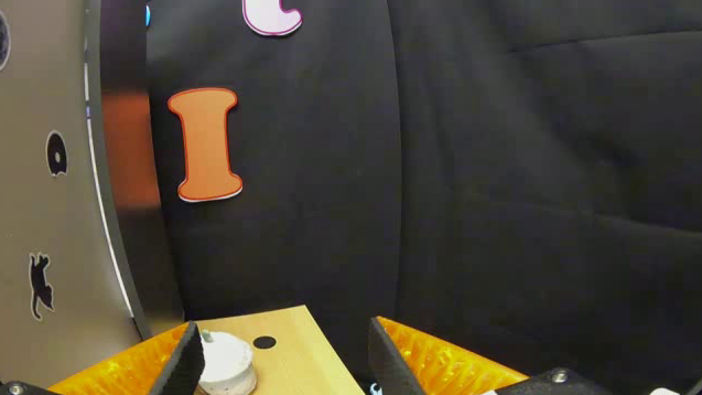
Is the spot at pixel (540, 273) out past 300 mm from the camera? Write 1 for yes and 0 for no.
1

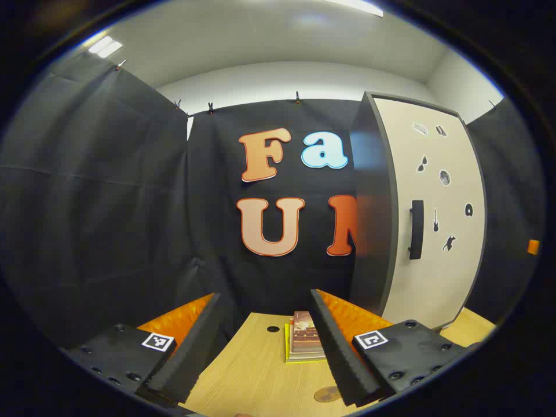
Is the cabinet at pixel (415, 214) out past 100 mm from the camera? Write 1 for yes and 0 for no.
1

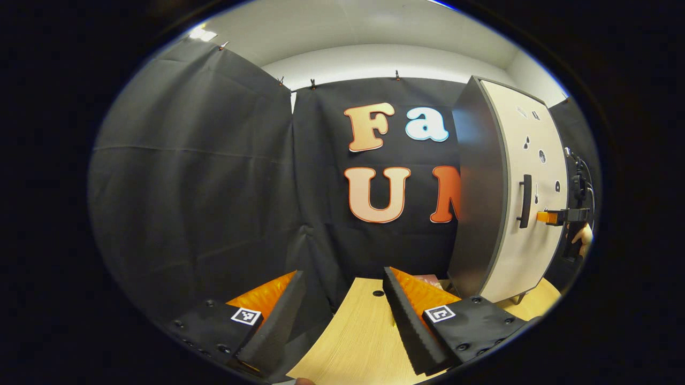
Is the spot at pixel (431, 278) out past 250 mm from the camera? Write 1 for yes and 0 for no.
1

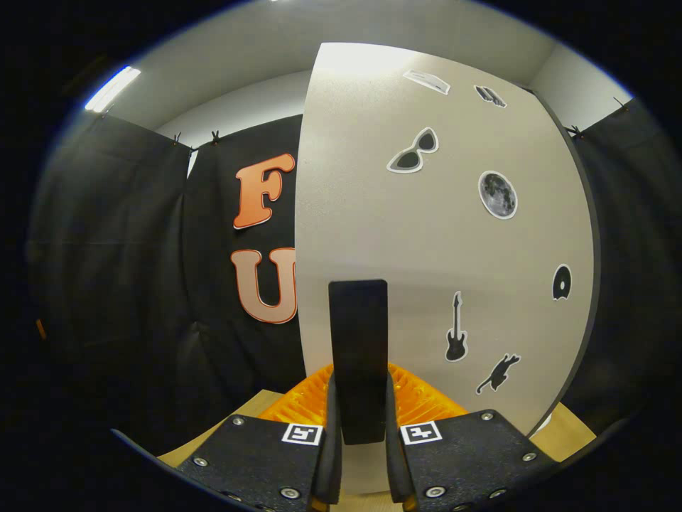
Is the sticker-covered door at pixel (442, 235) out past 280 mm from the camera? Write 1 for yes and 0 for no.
0

